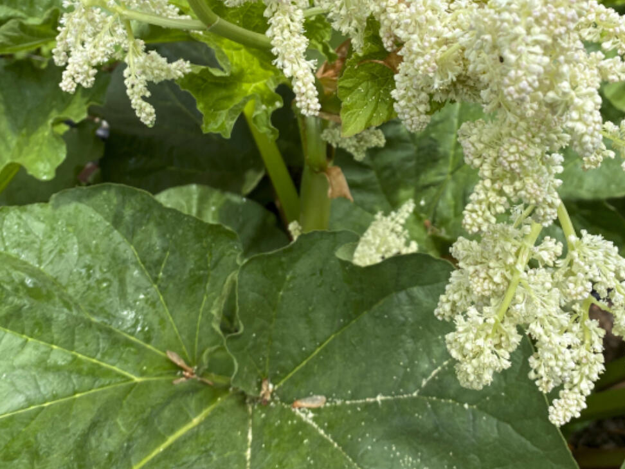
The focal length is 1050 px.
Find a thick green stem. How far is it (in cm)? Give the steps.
Location: (275, 170)
Edges: (248, 103), (296, 220)
Apparent size = √((296 - 248)² + (220 - 103)²) = 126 px
Physical size ≈ 12.5 cm
Distance from the camera = focal length · physical size / apparent size = 1050 · 12.5 / 126 = 104.2 cm
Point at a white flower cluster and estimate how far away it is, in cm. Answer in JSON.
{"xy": [548, 312], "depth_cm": 68.8}
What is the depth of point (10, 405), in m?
0.814
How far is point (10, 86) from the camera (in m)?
1.015
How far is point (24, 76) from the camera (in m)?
1.015
